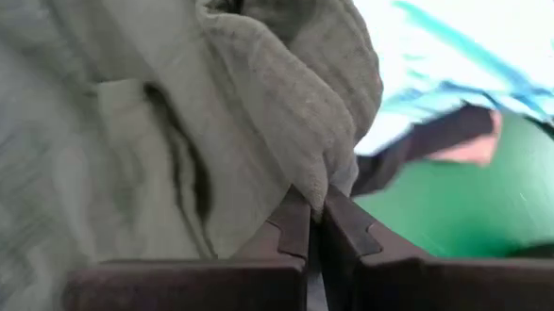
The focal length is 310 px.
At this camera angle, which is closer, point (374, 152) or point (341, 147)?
point (341, 147)

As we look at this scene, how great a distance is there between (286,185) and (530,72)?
0.661 ft

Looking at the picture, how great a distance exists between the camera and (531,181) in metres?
0.310

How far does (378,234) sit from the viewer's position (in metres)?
0.069

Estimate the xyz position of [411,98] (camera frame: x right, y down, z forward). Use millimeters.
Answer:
(89, -38, 201)

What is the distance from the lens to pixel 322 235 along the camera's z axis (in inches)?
3.41

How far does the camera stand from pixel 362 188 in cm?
22.2

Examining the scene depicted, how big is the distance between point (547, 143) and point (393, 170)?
22.7cm

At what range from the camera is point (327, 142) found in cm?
9.6

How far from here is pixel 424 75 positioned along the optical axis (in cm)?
19.1

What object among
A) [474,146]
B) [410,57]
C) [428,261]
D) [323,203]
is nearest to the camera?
[428,261]

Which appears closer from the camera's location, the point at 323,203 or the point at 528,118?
the point at 323,203

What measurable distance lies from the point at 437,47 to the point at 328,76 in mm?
125

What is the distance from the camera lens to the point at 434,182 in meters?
0.289

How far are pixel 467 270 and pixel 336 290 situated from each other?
0.154ft

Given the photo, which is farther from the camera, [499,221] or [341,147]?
[499,221]

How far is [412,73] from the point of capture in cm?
19.0

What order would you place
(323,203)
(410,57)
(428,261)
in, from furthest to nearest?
(410,57), (323,203), (428,261)

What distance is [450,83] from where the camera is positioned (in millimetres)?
199

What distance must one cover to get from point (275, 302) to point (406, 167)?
0.279m

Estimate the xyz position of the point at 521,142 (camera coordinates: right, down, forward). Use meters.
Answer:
(0.254, -0.013, 0.314)

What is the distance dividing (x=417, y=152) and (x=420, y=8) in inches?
4.40

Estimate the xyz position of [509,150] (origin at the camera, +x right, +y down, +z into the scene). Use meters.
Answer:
(0.238, -0.005, 0.310)
